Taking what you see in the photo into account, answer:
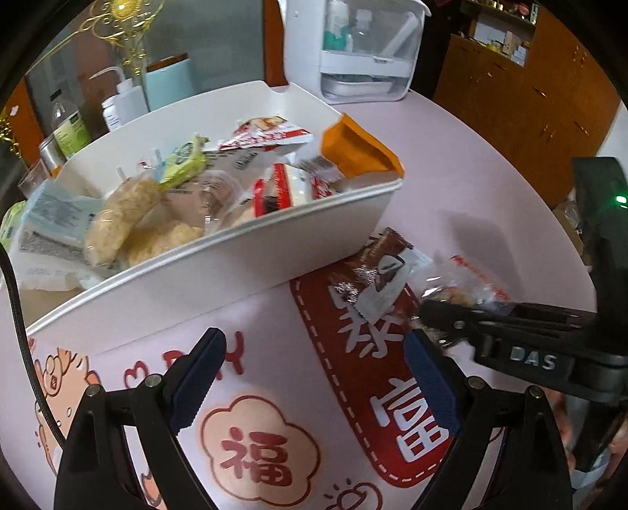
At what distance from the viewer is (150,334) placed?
0.161 meters

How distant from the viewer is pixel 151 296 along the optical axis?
11.7 cm

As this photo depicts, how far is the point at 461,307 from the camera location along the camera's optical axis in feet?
0.411

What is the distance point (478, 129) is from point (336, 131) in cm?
199.0

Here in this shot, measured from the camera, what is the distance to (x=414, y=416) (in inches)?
5.57

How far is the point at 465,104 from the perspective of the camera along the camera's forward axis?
1291mm

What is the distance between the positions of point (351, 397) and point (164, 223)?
0.203m

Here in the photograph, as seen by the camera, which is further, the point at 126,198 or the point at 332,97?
the point at 332,97

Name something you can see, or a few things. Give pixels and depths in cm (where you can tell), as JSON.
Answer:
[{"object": "white bin", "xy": [220, 266], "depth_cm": 12.8}, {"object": "teal canister", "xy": [168, 82], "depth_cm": 27.7}, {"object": "white dispenser box", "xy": [353, 47]}]

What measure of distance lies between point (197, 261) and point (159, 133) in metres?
0.239

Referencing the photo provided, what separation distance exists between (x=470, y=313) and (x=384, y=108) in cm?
45.1

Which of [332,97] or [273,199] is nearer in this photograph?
[273,199]

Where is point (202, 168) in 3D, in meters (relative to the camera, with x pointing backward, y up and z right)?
(-0.185, 0.086, -0.096)

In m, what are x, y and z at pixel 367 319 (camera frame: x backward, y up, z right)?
(-0.181, -0.041, 0.043)

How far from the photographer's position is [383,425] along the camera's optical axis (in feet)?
0.455

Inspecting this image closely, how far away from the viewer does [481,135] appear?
131.7 centimetres

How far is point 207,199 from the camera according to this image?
179mm

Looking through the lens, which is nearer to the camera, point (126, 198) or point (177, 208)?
point (126, 198)
